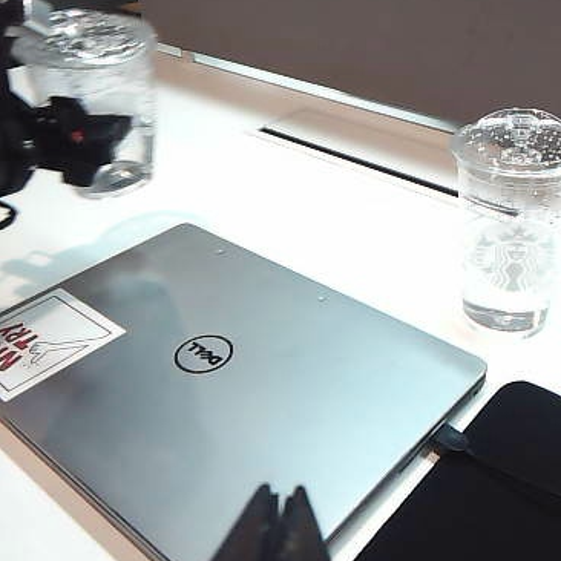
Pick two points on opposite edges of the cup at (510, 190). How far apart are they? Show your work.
Real size ≈ 15.9 cm
Edge pixels: (470, 316), (536, 111)
Size in pixels = √((536 − 470)² + (316 − 111)²) = 215 px
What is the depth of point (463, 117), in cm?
84.9
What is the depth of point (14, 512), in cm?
39.9
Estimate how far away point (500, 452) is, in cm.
41.8
